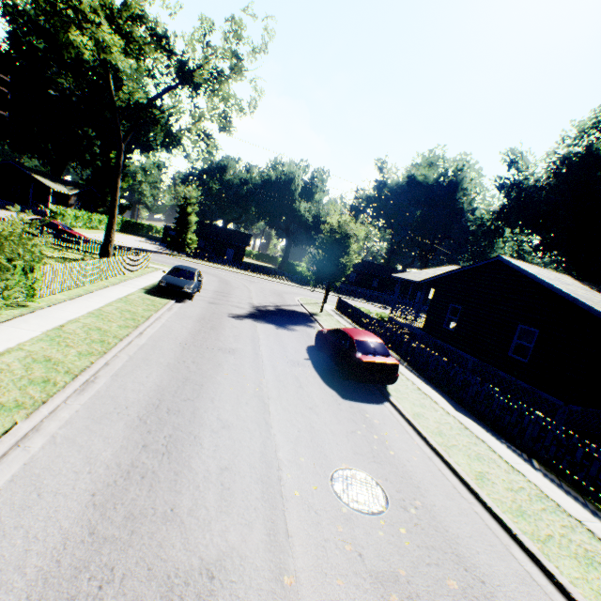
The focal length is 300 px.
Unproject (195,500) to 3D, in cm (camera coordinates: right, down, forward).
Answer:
(-163, 310, 466)

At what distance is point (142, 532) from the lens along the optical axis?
3.98m

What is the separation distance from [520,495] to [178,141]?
24.5m

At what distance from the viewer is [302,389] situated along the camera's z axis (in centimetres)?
956

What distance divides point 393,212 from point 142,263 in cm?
6402

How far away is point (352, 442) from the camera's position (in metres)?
7.32

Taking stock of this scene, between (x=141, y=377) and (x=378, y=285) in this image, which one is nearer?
(x=141, y=377)

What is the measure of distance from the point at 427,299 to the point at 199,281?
184 feet

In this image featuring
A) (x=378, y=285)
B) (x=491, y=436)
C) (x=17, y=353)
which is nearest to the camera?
(x=17, y=353)

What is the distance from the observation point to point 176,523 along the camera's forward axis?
13.8ft

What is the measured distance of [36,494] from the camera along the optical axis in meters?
4.13

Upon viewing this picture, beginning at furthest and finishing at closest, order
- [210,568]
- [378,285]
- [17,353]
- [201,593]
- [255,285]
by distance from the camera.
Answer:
[378,285] → [255,285] → [17,353] → [210,568] → [201,593]

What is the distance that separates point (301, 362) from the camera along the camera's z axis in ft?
39.1

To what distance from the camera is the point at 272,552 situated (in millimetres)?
4164

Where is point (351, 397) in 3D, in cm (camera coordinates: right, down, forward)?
(169, 321, 991)

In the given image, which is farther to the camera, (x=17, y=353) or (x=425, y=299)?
(x=425, y=299)

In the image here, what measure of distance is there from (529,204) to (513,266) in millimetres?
27113

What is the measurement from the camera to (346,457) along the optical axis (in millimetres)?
6672

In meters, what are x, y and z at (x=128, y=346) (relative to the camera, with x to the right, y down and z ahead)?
(-5.37, 1.45, 9.37)

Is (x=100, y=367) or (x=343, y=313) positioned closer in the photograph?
(x=100, y=367)

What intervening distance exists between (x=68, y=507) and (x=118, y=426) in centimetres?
183

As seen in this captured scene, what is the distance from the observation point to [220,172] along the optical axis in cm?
7131

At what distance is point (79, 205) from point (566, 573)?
67088mm
